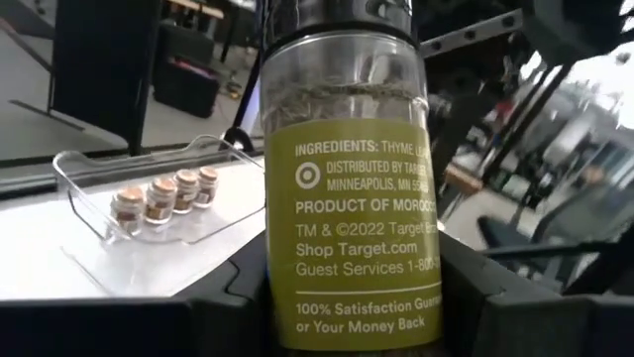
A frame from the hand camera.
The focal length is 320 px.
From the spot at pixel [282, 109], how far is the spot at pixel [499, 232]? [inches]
98.7 inches
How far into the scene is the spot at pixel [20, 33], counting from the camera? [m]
3.016 metres
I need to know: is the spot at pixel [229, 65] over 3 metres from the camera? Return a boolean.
True
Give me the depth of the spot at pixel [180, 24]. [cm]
381.0 centimetres
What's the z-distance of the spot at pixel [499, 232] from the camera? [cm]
221.1 centimetres
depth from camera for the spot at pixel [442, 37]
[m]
0.195 metres
